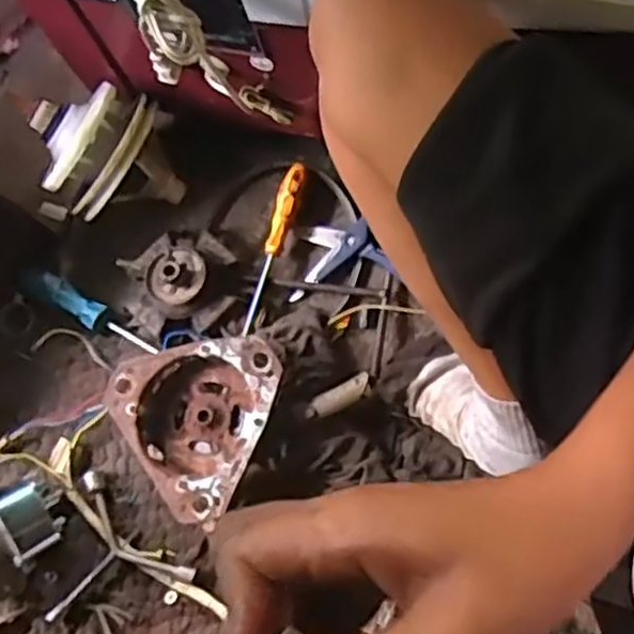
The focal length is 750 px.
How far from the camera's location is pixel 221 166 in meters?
0.856

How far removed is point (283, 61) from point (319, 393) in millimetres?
318

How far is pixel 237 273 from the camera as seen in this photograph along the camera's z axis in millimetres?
803

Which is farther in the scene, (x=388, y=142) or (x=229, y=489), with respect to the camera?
(x=229, y=489)

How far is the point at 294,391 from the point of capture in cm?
74.2

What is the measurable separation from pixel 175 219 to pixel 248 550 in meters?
0.647

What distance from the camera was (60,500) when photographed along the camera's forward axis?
75.3 cm

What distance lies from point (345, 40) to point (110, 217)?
1.482ft

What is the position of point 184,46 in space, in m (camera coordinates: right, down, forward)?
(-0.103, -0.213, 0.590)

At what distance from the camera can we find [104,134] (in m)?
0.768

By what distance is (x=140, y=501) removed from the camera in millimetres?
770

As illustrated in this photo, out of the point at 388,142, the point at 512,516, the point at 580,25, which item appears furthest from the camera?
the point at 580,25

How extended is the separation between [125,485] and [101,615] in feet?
0.379

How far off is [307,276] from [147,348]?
178mm

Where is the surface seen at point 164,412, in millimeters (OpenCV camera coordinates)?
(-147, 92, 770)

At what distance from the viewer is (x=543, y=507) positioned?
0.239 m

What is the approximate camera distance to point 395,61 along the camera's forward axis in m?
0.467

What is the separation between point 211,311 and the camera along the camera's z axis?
30.68 inches

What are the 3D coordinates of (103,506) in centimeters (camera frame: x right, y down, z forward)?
(-20.2, 18.0, 76.7)

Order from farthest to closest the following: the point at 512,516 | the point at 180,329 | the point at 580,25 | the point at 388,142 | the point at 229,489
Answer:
1. the point at 180,329
2. the point at 229,489
3. the point at 580,25
4. the point at 388,142
5. the point at 512,516

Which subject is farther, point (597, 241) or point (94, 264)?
point (94, 264)

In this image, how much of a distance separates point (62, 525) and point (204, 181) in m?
0.378

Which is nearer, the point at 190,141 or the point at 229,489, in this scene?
the point at 229,489
